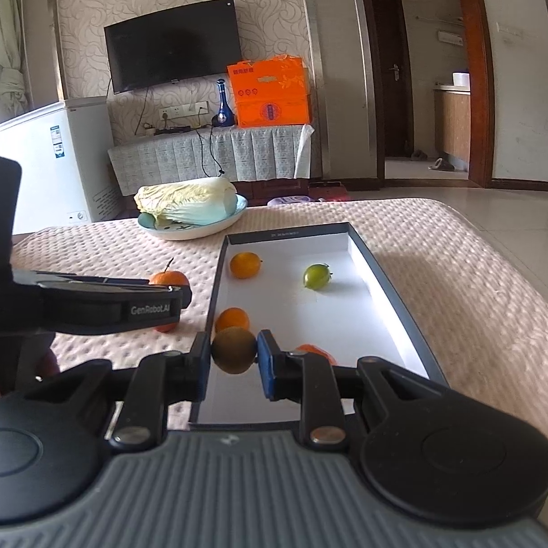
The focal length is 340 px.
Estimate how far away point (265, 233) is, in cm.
44.9
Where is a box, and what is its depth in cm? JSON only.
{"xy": [269, 90], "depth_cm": 162.1}
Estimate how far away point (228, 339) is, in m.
0.130
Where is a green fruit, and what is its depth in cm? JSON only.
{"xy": [316, 276], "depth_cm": 36.3}
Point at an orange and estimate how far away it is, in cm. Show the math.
Pixel: (244, 264)
Endpoints: (229, 265), (260, 265)
Span in the image = 260 - 229 = 31 px
True span ≈ 3.8 cm
Depth = focal length × true span / span in the image = 340 × 3.8 / 31 = 41.7 cm
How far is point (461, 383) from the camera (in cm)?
21.4
